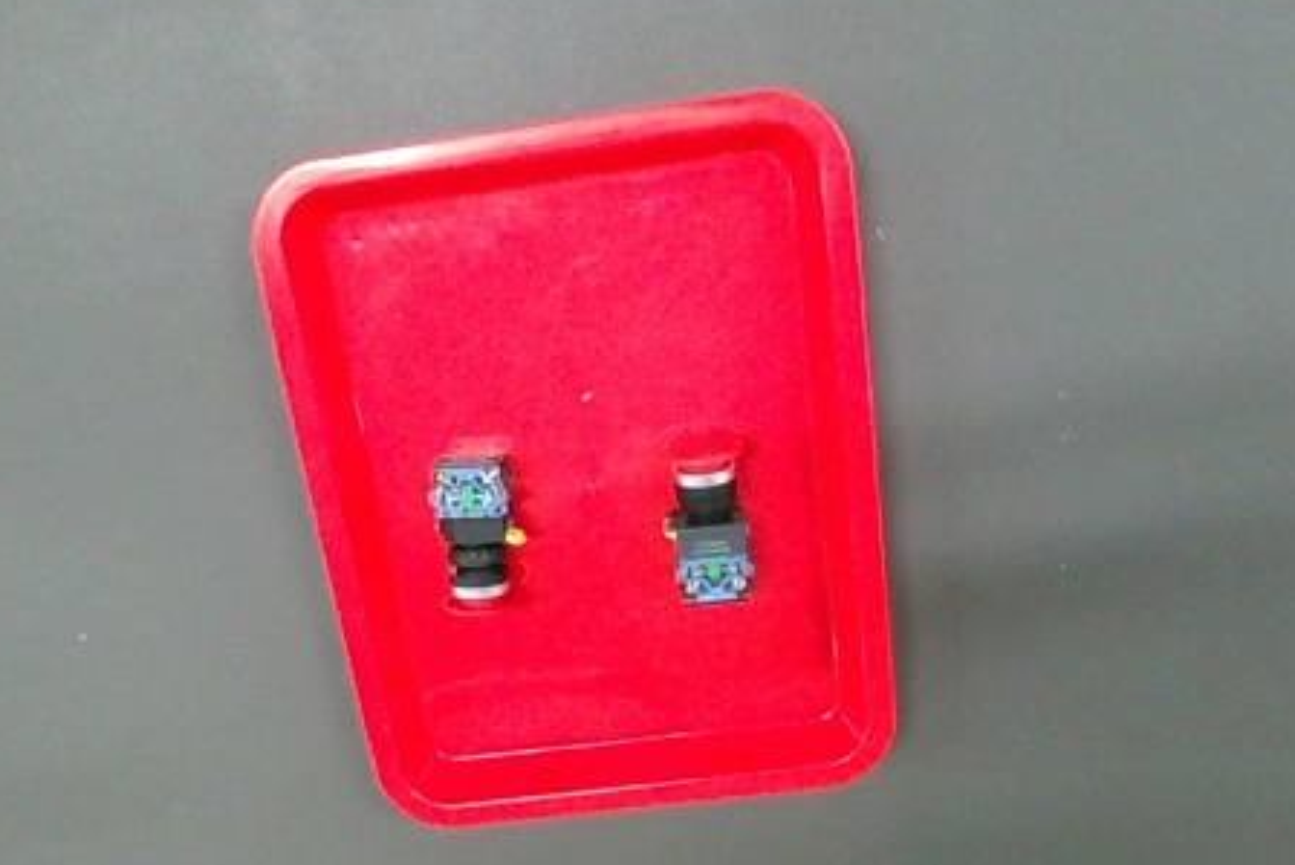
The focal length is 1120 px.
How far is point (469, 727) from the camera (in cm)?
60.0
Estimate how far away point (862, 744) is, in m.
0.576
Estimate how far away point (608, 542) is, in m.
0.565
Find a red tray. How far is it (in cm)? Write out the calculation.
Position in the image: (576, 299)
Edges: (540, 124), (645, 805)
Apparent size = √((645 − 540)² + (805 − 124)²) = 689 px
Actual size ≈ 34.0 cm
Depth = focal length × actual size / apparent size = 1120 × 34.0 / 689 = 55.3 cm
